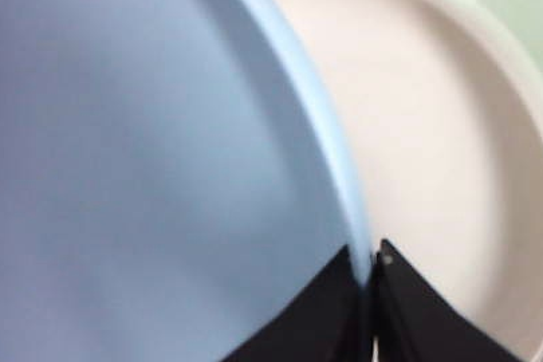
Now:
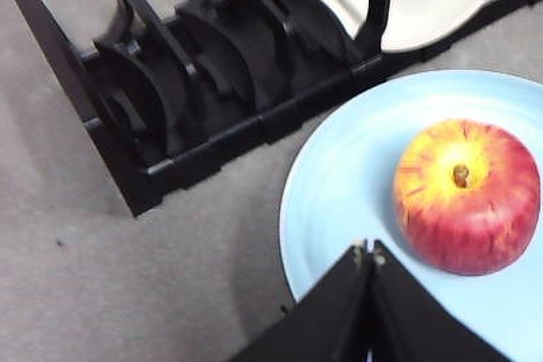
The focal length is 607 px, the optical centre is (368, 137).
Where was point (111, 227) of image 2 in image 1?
out of view
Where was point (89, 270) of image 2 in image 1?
out of view
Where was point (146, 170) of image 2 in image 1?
out of view
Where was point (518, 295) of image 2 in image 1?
out of view
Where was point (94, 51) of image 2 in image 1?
out of view
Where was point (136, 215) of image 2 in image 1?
out of view
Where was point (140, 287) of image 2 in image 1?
out of view
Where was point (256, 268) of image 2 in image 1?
out of view
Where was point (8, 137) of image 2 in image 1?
out of view
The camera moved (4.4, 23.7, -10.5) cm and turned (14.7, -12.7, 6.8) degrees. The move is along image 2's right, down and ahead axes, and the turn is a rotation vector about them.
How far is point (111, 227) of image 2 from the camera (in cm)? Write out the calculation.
Match in image 1: out of view, so can't triangulate
Depth ≈ 32.8 cm
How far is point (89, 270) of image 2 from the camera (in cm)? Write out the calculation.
Match in image 1: out of view, so can't triangulate
Depth ≈ 31.2 cm
